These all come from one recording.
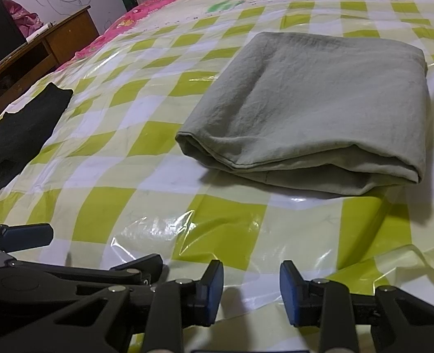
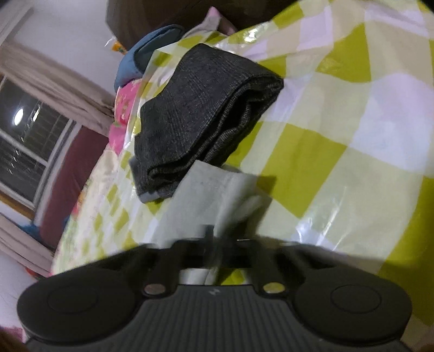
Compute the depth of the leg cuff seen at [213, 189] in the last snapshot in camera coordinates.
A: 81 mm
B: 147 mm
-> B: 147 mm
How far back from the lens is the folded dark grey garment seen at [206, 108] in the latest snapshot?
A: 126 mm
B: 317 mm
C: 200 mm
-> C: 200 mm
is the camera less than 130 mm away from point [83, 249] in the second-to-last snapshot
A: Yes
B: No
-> B: No
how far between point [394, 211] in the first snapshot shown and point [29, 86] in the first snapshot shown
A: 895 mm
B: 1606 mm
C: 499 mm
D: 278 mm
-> B: 1606 mm
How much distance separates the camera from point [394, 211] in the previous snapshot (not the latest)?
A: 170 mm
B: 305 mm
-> A: 170 mm
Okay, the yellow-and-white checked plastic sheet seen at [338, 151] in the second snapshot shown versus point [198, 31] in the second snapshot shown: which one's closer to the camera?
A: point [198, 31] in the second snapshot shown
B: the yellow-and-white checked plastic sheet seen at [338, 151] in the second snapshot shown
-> B: the yellow-and-white checked plastic sheet seen at [338, 151] in the second snapshot shown
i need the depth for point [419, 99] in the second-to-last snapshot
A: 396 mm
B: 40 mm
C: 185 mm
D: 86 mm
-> C: 185 mm
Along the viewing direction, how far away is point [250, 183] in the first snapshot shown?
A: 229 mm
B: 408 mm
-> A: 229 mm
